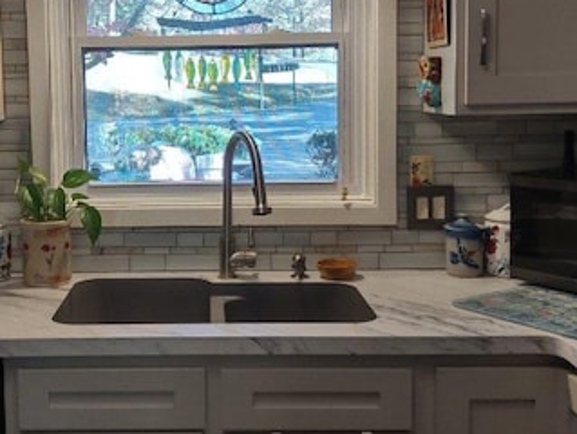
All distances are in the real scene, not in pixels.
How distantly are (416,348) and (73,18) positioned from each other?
1339 mm

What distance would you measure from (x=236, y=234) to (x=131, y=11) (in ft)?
2.43

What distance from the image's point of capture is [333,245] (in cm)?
225

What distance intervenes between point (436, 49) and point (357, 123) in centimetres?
33

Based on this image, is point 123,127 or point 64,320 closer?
point 64,320

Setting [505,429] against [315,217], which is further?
[315,217]

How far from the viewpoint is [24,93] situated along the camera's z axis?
2.09m

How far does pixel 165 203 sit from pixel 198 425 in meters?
0.73

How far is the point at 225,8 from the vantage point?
2.18 metres

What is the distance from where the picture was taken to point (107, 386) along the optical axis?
1.68 m

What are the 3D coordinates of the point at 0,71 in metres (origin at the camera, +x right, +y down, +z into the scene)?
(-0.83, -0.42, 2.05)

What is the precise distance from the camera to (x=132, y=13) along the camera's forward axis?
2169mm

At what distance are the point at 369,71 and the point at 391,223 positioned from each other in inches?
17.7

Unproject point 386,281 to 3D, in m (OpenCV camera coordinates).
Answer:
(0.27, 0.17, 2.15)

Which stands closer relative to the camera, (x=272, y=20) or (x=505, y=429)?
(x=505, y=429)

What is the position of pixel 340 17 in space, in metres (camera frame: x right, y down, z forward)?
(0.16, -0.60, 2.22)

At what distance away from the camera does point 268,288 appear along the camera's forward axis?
210 centimetres

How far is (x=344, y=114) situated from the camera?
2266 mm

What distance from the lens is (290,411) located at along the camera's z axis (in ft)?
5.68

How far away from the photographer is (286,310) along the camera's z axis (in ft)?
6.96

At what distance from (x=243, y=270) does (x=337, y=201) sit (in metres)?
0.35
